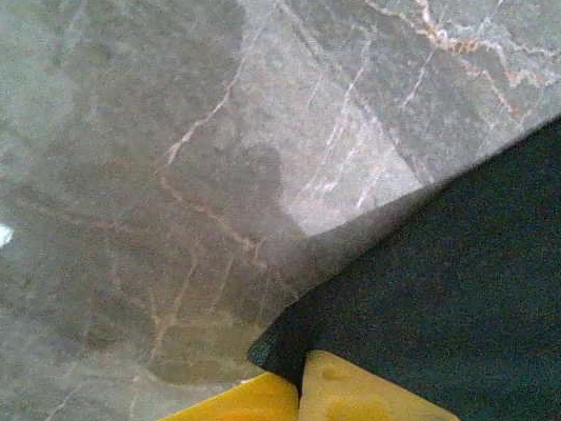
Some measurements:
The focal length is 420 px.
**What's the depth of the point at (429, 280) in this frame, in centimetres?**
9.7 cm.

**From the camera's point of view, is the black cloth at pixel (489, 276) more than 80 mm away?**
Yes.

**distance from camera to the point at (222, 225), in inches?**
3.2 in.

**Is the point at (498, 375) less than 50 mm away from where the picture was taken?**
No.

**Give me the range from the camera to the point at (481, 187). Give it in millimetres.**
94 mm.

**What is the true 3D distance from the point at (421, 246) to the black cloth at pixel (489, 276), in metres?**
0.022 m.

